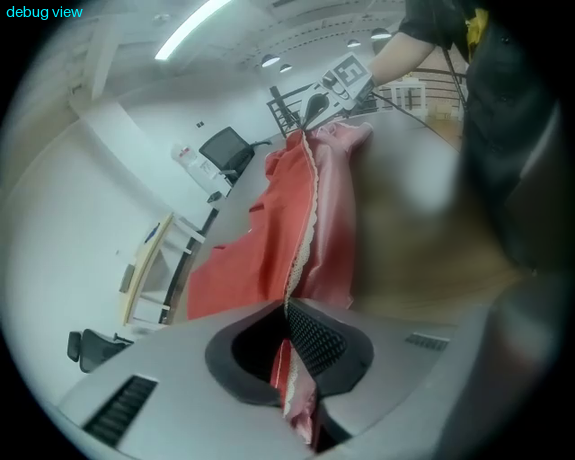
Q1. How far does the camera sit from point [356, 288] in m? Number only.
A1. 0.18

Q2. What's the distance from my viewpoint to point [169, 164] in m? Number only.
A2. 1.60

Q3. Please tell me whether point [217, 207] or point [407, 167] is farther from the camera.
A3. point [217, 207]

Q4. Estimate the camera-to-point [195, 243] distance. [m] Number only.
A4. 1.96

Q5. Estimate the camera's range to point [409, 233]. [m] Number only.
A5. 0.19

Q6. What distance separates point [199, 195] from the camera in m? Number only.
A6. 2.07

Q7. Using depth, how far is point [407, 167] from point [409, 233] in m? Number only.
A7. 0.19

